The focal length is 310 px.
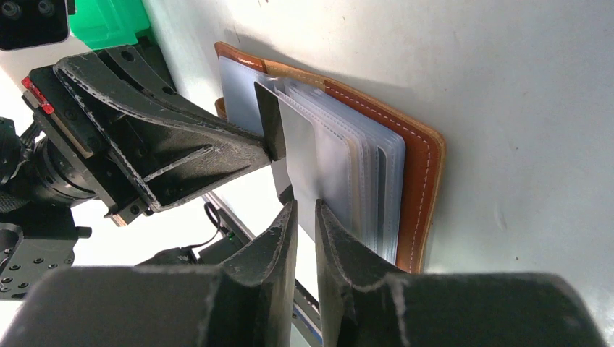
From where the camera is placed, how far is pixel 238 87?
178 mm

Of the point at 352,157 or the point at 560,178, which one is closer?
the point at 560,178

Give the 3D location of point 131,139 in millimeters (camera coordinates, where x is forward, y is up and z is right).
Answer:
(187, 21, -107)

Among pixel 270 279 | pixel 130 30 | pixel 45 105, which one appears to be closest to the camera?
pixel 270 279

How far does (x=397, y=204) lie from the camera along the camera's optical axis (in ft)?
0.369

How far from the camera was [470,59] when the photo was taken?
73mm

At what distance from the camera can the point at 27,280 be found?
0.247m

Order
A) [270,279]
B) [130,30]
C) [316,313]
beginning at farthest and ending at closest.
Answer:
[130,30] → [316,313] → [270,279]

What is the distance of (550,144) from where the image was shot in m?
0.067

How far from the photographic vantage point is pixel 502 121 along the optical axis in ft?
0.241

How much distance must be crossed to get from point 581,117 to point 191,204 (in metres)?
0.771

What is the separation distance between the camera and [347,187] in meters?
0.125

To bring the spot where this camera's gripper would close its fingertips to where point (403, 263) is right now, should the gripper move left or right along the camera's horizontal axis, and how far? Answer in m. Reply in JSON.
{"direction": "right", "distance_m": 0.039}

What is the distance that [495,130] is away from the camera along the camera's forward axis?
2.99 inches

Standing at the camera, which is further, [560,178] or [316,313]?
[316,313]

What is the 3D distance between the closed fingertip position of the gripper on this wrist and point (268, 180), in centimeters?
10.9

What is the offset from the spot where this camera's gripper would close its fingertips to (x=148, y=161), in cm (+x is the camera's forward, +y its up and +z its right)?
(4.1, 2.4, -9.7)

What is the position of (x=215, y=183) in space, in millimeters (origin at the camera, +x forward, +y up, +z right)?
(192, -6, -58)

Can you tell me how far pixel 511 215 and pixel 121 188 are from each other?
205 millimetres

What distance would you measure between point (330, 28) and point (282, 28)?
3.4 centimetres

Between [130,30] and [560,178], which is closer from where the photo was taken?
[560,178]

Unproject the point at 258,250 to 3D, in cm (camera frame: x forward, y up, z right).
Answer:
(8.9, -2.2, -1.5)

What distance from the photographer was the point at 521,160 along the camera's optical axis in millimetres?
74

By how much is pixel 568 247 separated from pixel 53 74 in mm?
238

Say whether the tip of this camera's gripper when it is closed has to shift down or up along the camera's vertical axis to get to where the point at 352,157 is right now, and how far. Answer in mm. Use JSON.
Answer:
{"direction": "up", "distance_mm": 23}

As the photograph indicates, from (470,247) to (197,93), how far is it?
0.300 meters

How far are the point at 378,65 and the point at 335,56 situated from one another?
0.84 inches
